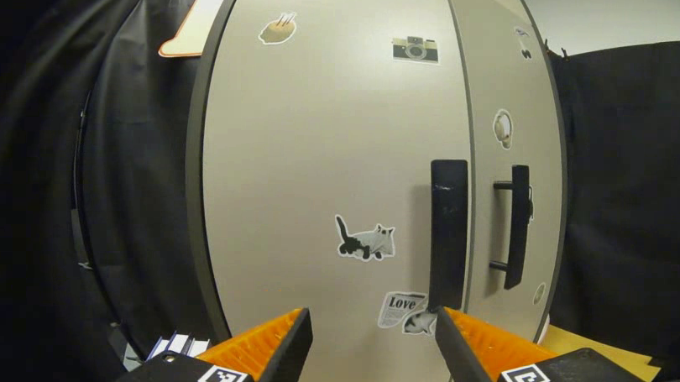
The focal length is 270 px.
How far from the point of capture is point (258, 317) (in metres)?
0.200

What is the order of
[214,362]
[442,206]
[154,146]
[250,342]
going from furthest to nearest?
[154,146], [442,206], [250,342], [214,362]

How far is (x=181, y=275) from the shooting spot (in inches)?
20.98

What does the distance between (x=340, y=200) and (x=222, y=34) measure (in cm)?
20.6

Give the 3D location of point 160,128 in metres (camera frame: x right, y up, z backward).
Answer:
(-0.419, 0.163, -0.505)

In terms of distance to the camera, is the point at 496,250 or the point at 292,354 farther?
the point at 496,250

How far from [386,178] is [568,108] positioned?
1334 millimetres

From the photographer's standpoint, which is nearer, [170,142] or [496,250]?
[496,250]

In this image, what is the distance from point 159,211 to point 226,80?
18.93 inches

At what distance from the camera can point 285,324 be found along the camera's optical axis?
12.8 cm

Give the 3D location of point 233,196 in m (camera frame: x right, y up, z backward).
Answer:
(-0.083, -0.004, -0.197)

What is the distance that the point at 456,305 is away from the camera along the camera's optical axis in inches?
7.74

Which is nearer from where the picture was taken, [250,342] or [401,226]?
[250,342]

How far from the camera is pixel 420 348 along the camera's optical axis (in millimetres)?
215

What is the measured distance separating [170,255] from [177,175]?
0.210 m

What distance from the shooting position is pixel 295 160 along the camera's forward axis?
0.202 metres

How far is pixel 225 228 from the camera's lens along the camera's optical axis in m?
0.197

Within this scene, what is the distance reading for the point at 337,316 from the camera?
207 millimetres

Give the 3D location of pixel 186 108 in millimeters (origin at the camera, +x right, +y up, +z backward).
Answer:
(-353, 209, -514)

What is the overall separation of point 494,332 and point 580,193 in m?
1.211

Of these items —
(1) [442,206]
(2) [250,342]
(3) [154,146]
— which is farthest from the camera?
(3) [154,146]

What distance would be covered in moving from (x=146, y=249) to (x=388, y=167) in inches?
24.24

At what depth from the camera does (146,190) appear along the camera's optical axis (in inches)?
19.95
